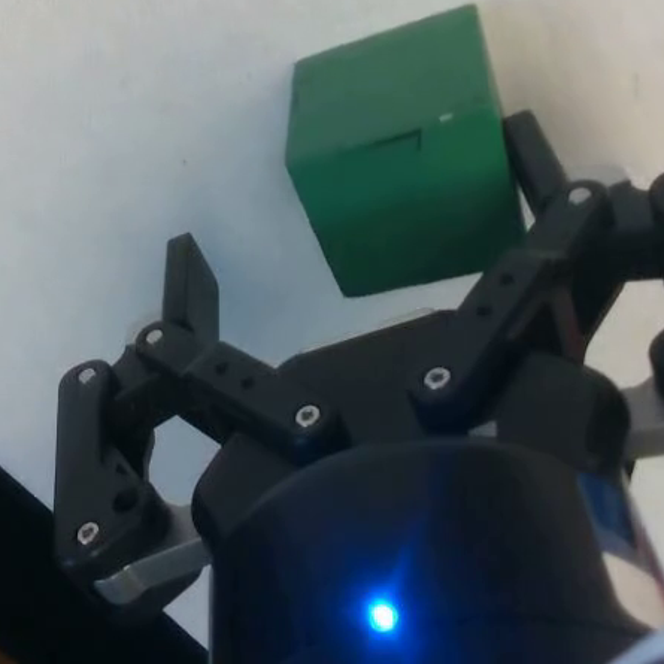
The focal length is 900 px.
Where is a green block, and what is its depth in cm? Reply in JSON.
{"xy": [403, 149], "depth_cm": 21.5}
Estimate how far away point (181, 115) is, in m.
0.274
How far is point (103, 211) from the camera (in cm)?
30.4
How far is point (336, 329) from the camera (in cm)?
32.7
